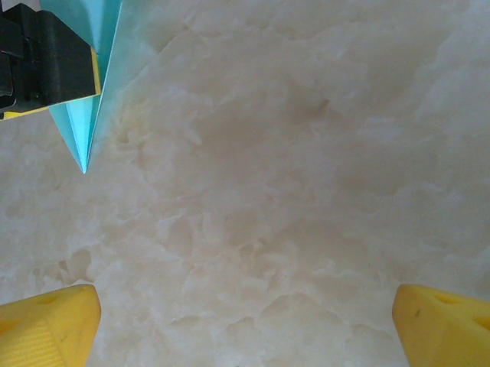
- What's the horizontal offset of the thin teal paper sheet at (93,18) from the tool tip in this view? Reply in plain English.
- That's 0.130 metres to the left.
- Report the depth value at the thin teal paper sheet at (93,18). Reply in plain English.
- 0.256 metres or so.
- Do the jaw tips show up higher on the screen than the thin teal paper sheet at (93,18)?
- No.
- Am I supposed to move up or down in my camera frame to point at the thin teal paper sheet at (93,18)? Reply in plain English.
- Up, in the camera frame.
